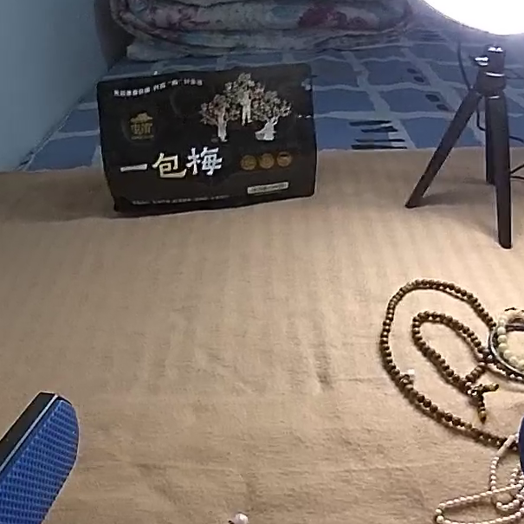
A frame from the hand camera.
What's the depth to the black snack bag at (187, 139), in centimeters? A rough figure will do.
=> 56 centimeters.
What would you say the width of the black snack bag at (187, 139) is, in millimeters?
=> 149 millimeters.
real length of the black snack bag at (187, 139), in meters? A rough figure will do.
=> 0.23 meters.
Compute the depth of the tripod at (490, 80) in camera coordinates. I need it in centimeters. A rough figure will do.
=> 50 centimeters.
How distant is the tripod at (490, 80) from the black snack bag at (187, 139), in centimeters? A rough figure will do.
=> 32 centimeters.
